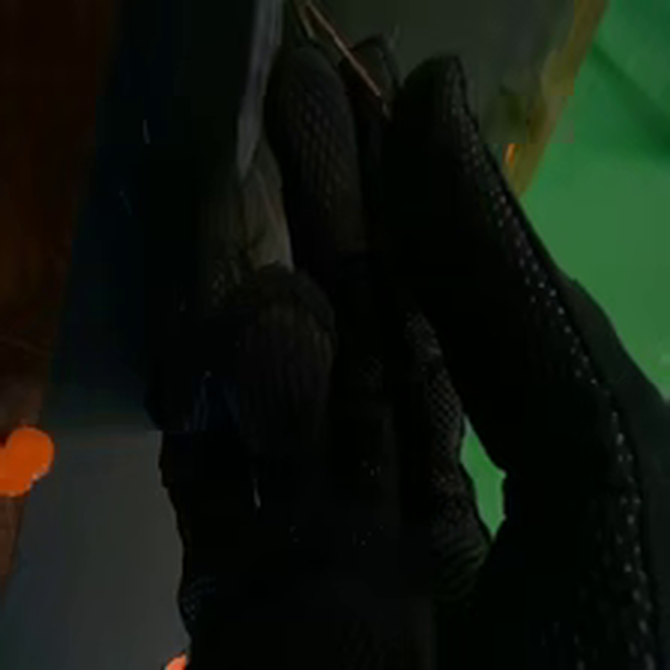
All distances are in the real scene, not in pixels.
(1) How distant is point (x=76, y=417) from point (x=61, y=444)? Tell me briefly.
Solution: ~6mm
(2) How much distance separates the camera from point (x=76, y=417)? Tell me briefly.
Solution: I'd say 100mm.
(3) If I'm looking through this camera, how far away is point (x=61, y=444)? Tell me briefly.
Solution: Around 100mm.
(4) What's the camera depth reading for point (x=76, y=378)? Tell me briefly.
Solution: Maybe 95mm.
